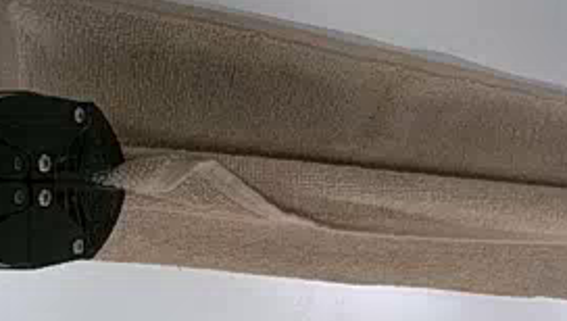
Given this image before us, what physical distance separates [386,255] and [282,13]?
0.188 meters

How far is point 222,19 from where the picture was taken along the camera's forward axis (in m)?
0.216

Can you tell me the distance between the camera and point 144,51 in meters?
0.219

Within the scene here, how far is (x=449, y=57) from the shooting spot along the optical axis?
247 millimetres

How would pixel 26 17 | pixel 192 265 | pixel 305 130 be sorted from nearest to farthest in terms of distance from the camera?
pixel 26 17 < pixel 305 130 < pixel 192 265

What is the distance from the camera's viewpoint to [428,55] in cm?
24.4

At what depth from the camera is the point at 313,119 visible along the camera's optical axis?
255 millimetres

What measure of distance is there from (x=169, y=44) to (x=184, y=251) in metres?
0.132

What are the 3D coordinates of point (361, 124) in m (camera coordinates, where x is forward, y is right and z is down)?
(0.261, 0.045, -0.021)

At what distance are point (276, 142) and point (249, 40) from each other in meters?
0.061

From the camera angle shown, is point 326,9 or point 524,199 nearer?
point 326,9

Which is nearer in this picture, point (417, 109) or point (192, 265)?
point (417, 109)

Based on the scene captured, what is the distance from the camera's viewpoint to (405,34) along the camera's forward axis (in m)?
0.235

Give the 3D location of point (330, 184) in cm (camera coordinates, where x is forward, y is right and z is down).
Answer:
(25.8, 2.6, 1.4)

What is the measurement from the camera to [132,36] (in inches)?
8.45

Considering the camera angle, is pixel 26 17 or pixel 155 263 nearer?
pixel 26 17

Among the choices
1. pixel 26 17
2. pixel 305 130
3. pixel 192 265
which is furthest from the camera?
pixel 192 265

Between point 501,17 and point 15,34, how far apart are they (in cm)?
23.8

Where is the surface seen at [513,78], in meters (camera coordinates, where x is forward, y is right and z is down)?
(0.262, 0.132, -0.047)

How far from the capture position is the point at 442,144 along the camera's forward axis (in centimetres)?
27.8

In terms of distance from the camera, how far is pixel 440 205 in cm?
27.5

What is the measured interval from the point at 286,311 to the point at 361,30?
0.726ft

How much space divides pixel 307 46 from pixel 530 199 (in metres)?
0.178
